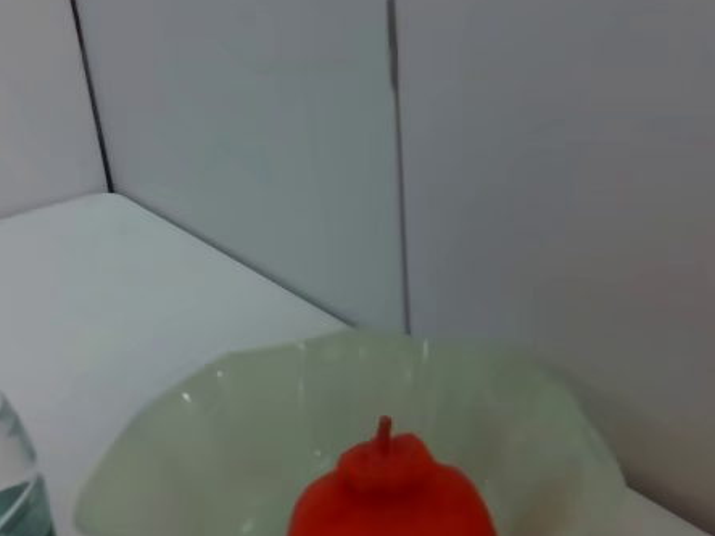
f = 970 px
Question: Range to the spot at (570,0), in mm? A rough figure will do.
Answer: 404 mm

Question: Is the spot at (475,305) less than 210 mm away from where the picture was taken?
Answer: no

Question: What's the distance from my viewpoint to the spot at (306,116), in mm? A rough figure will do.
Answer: 591 mm

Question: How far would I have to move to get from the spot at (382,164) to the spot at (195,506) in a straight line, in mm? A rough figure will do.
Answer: 214 mm

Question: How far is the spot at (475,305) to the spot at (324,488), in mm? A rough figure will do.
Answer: 165 mm

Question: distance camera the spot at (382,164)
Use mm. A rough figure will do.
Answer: 546 mm

